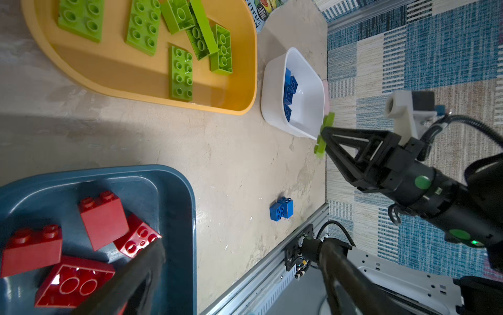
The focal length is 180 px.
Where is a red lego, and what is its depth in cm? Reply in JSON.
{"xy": [102, 211], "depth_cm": 16.8}
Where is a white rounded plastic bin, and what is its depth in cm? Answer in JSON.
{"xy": [308, 102], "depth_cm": 54.4}
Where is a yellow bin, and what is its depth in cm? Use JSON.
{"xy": [107, 66], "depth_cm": 19.0}
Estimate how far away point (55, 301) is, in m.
0.154
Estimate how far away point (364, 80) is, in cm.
69.4
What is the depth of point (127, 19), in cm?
20.3
